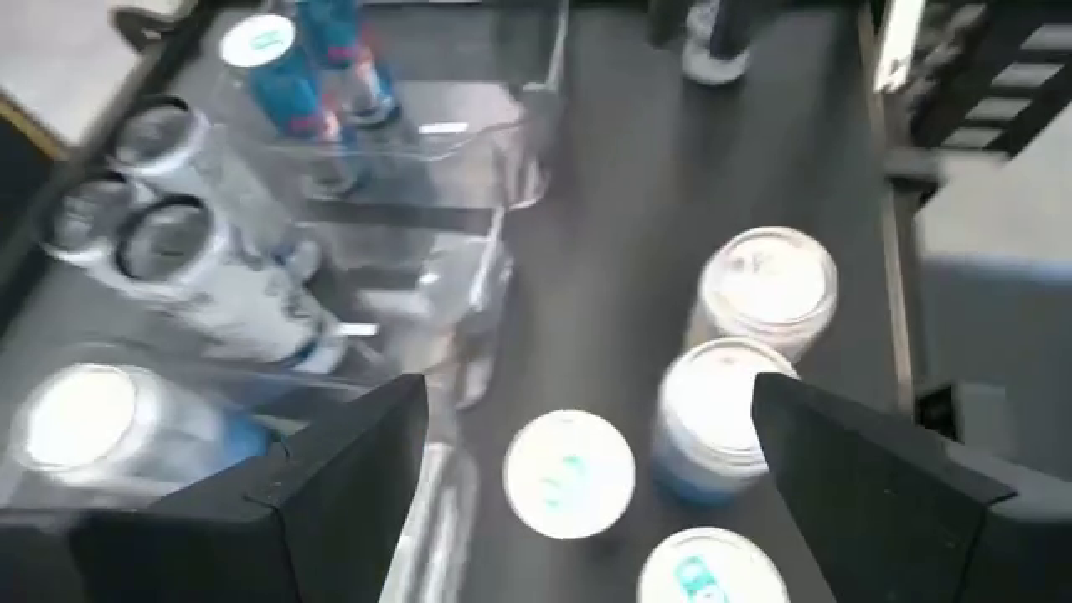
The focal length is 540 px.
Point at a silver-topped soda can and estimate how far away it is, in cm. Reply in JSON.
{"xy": [218, 285], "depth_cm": 27.1}
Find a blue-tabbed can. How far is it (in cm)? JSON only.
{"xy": [355, 56], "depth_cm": 45.3}
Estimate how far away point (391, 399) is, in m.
0.10
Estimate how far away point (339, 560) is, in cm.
7.5
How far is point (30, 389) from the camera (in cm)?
43.4
